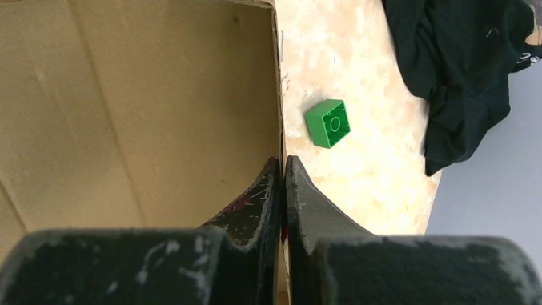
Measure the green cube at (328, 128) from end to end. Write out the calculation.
True size ≈ 3.8 cm
Edge pixels: (322, 102), (333, 145)
Apparent size = √((333 − 322)² + (145 − 102)²) = 44 px
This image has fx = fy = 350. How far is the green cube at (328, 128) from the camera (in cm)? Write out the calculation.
Distance = focal length × true size / apparent size = 350 × 3.8 / 44 = 30.2 cm
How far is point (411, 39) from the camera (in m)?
0.387
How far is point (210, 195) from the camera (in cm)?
18.3
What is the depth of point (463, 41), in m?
0.429
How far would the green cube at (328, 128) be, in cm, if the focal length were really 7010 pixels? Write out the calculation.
Distance = focal length × true size / apparent size = 7010 × 3.8 / 44 = 605.4 cm
